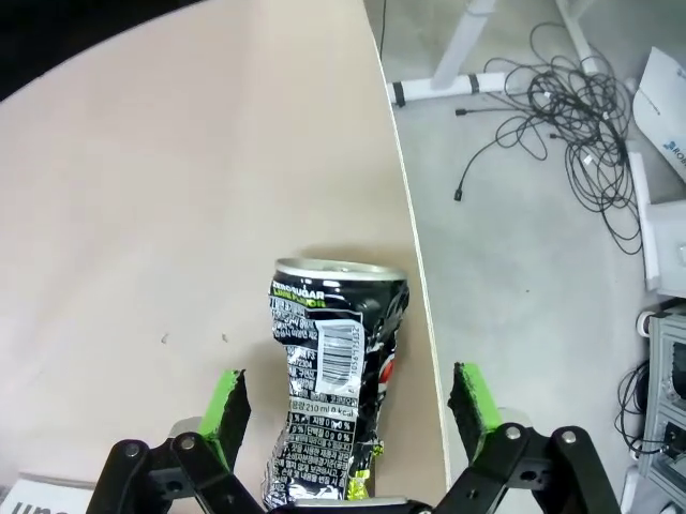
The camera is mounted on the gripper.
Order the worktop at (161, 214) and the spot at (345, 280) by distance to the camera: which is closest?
spot at (345, 280)
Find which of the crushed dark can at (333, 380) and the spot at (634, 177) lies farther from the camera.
spot at (634, 177)
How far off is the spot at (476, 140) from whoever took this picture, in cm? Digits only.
100.2
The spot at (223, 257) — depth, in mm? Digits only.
175
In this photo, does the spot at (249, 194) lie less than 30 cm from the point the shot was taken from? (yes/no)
Yes
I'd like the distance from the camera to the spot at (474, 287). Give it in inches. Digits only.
39.8
